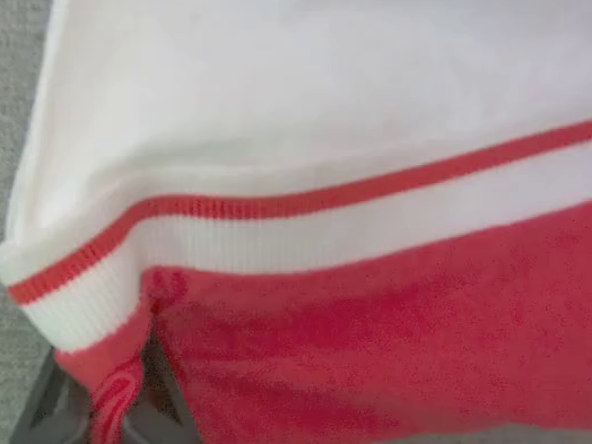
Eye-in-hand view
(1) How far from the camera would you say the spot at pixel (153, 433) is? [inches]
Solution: 2.8 in
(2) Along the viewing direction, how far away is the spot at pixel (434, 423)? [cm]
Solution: 10.6 cm
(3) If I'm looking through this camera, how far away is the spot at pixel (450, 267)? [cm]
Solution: 11.2 cm
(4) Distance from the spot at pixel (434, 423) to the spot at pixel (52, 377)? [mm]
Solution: 67 mm
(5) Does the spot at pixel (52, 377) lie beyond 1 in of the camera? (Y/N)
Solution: Y
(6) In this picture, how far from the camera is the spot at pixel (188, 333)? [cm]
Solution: 9.2 cm
